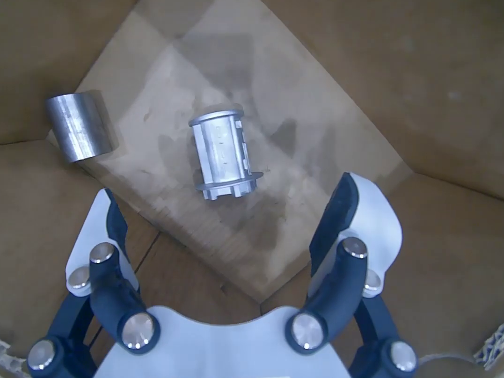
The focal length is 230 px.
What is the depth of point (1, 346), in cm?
8.8
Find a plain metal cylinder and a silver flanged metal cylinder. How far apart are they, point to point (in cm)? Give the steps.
Plain metal cylinder: pixel (78, 127), depth ≈ 18.1 cm
Silver flanged metal cylinder: pixel (220, 141), depth ≈ 17.1 cm
Offset across the image ≈ 11.7 cm
Depth offset = 18.1 - 17.1 = 1.0 cm
Distance = sqrt(offset across the image^2 + depth offset^2) = sqrt(11.7^2 + 1.0^2) = 11.7 cm
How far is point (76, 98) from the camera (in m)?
0.180
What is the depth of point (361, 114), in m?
0.208
